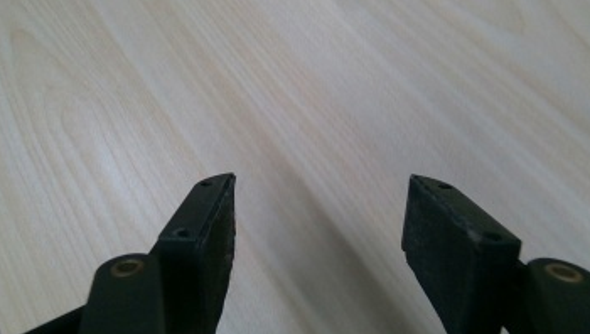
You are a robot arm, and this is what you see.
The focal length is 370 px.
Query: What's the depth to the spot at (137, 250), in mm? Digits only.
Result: 140
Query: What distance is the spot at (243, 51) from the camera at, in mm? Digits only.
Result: 154
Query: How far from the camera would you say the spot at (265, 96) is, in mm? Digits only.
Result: 149
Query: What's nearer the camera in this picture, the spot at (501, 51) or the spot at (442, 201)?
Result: spot at (442, 201)
